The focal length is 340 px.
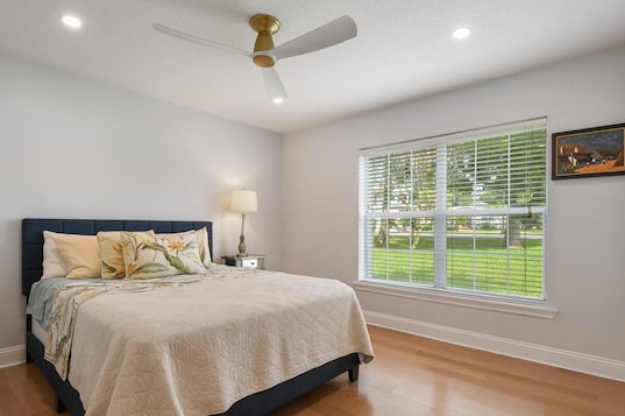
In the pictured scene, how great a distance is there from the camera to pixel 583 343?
8.48 feet

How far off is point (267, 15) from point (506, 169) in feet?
7.74

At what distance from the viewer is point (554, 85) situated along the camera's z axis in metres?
2.80

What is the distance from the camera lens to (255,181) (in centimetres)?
465

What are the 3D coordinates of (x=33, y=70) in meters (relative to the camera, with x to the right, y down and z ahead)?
(-2.32, -1.14, 2.91)

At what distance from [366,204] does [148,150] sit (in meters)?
2.47

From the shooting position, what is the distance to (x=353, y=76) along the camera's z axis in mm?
3096

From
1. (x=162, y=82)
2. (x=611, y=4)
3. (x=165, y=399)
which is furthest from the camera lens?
(x=162, y=82)

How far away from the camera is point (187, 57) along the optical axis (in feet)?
9.12

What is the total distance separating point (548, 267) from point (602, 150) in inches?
38.1

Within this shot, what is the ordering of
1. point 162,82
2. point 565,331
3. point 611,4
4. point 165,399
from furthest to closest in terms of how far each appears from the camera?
point 162,82, point 565,331, point 611,4, point 165,399

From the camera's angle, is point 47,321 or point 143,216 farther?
point 143,216

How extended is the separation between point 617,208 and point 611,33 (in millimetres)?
1216

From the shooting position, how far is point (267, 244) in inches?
188

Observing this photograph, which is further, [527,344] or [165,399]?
[527,344]

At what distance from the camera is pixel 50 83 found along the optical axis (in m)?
2.99

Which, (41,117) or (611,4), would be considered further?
(41,117)

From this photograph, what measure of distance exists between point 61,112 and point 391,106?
3.19 metres

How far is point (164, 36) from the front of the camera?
2487 millimetres

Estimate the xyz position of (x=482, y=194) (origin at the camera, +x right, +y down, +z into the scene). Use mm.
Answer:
(1583, -128, 3181)

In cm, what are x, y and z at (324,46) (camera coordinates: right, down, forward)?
(7, -95, 204)

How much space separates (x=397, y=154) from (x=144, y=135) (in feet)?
8.86

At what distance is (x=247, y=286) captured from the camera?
7.74ft
